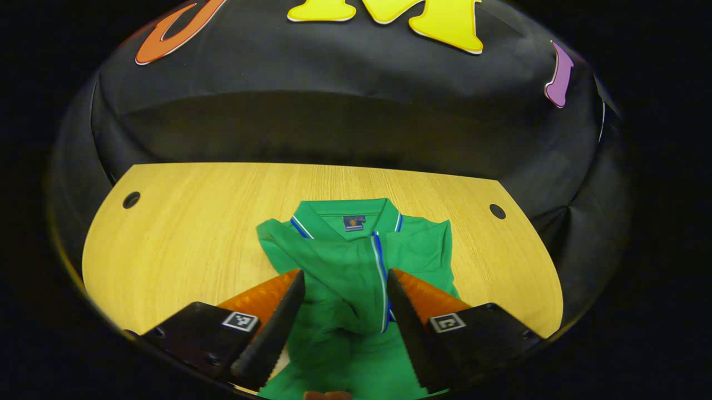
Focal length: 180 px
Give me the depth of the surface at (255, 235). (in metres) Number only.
0.234

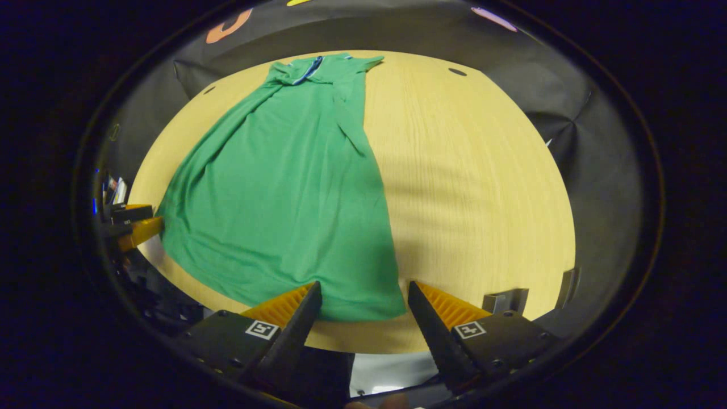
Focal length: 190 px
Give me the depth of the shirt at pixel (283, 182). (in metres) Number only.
0.168

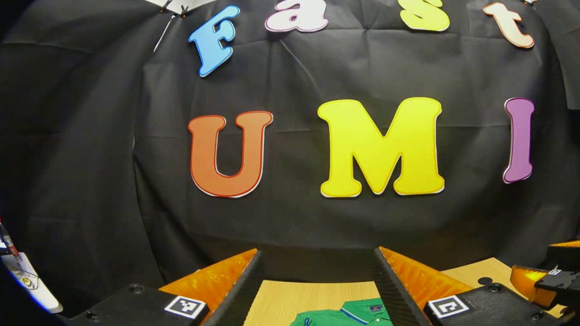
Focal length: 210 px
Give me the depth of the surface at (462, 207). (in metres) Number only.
0.424

